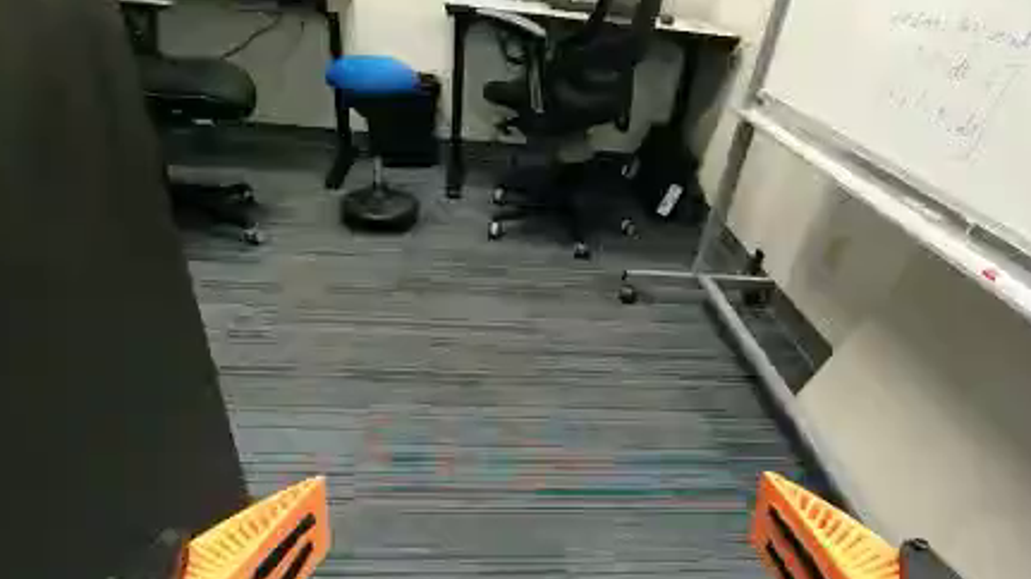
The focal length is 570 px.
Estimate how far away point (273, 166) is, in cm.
272.6
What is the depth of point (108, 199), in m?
0.541
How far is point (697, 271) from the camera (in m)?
2.004
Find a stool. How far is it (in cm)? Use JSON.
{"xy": [381, 87], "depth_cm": 190.9}
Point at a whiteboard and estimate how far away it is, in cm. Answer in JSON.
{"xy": [1029, 15], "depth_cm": 83.9}
